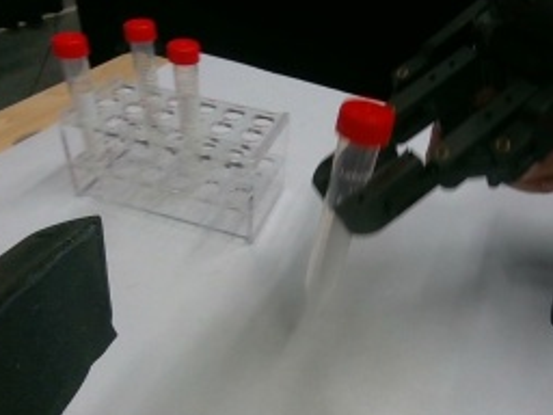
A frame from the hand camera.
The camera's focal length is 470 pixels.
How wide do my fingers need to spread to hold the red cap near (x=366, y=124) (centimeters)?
2.0 centimetres
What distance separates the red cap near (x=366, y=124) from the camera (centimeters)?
17.3 centimetres
